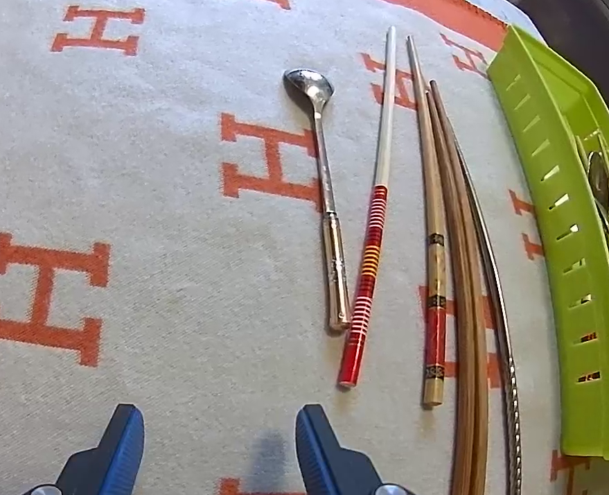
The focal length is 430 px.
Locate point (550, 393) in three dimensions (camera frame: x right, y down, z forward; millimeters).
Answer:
(138, 72, 195)

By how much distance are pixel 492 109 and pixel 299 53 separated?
149 millimetres

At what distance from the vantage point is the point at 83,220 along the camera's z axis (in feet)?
0.471

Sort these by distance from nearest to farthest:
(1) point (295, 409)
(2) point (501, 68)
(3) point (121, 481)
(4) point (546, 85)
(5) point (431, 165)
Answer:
(3) point (121, 481) → (1) point (295, 409) → (5) point (431, 165) → (4) point (546, 85) → (2) point (501, 68)

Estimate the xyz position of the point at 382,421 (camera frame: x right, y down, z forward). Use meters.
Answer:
(0.032, 0.066, 0.153)

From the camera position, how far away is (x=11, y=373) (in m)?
0.112

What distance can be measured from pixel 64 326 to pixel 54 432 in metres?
0.037

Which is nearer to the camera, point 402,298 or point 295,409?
point 295,409

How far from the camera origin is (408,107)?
0.238 m

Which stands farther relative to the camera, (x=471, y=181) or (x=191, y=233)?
(x=471, y=181)

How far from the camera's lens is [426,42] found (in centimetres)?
28.4

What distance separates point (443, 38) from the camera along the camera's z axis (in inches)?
11.82

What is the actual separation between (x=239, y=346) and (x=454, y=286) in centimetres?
10.7

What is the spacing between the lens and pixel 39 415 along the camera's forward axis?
111 millimetres

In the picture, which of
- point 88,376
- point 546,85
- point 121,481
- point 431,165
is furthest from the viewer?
point 546,85

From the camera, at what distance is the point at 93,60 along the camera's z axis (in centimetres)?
17.7

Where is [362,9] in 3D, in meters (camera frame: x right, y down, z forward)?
(0.049, -0.172, 0.274)

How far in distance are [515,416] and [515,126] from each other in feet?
0.642

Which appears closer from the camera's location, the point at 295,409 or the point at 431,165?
the point at 295,409

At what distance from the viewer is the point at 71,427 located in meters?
0.113

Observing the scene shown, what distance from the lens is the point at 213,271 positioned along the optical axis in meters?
0.154

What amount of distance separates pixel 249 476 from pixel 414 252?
119mm

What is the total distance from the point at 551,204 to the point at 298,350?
18.8cm
